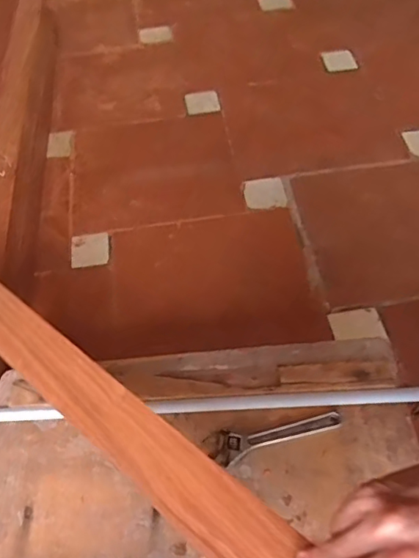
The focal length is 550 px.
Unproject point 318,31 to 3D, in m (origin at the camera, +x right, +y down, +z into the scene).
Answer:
(0.235, -0.537, 1.299)

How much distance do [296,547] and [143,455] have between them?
136 mm

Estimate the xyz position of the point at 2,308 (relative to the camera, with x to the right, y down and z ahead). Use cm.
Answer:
(-21.8, 3.3, 57.0)

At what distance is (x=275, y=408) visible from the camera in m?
0.561

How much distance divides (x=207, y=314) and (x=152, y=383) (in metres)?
0.234

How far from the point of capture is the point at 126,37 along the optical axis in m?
1.351

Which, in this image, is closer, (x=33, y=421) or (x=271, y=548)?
(x=271, y=548)

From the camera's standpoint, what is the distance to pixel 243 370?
0.589 metres

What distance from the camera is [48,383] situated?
49.5 centimetres

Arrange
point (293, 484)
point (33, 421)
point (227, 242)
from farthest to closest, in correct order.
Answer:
point (227, 242) > point (33, 421) > point (293, 484)

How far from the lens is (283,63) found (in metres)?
1.223

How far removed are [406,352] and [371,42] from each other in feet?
2.729

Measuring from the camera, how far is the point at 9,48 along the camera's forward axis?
1090mm

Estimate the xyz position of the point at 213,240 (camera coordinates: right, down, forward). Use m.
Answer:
(0.004, -0.057, 0.900)

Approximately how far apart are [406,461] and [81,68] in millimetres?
1084

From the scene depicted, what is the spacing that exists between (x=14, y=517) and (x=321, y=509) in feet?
0.943

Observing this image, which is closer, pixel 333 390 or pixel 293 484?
pixel 293 484

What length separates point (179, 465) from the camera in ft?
1.343

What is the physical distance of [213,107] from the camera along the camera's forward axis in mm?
1152

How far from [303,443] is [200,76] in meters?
0.893

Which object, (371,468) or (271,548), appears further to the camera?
(371,468)

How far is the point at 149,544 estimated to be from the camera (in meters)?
0.476

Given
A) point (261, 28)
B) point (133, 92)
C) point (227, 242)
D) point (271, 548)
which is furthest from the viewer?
point (261, 28)
